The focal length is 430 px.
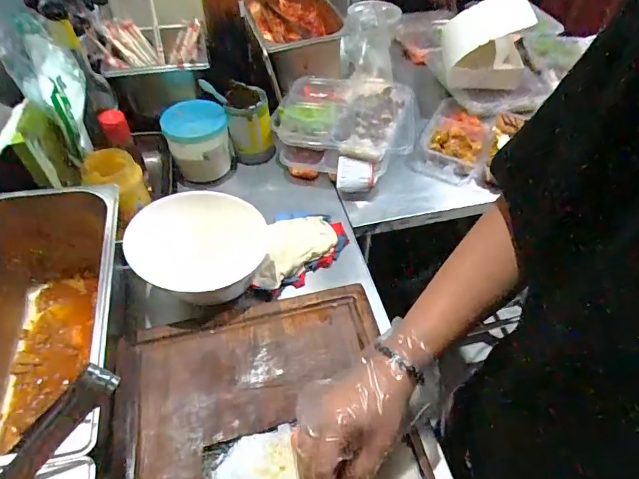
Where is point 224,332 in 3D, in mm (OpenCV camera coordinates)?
(-114, 111, 511)

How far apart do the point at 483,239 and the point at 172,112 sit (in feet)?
1.72

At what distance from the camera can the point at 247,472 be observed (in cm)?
41.4

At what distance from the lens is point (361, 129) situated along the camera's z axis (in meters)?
0.72

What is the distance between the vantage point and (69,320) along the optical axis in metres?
0.56

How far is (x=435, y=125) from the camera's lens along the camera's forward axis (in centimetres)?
80.3

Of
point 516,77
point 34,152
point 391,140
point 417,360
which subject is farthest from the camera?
point 516,77

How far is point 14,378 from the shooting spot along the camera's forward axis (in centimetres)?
49.6

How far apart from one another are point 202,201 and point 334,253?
20.3 cm

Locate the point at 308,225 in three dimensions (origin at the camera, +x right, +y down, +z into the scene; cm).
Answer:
(-1.8, -2.2, 66.8)

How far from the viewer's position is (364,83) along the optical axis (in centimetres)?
80.0

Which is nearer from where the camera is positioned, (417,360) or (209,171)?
(417,360)

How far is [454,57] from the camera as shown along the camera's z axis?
0.96 meters

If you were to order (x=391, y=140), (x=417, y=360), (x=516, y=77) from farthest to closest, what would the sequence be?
(x=516, y=77)
(x=391, y=140)
(x=417, y=360)

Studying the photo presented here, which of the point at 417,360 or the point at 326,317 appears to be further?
the point at 326,317

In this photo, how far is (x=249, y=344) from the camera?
0.50 metres

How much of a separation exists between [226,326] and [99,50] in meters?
0.49

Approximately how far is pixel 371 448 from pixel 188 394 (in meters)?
0.22

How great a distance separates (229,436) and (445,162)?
56.9cm

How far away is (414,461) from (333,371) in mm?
123

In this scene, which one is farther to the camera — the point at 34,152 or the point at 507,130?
the point at 507,130

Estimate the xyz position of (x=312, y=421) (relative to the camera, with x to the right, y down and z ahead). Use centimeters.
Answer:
(-0.6, 16.1, 37.8)

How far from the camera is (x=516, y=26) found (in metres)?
0.97
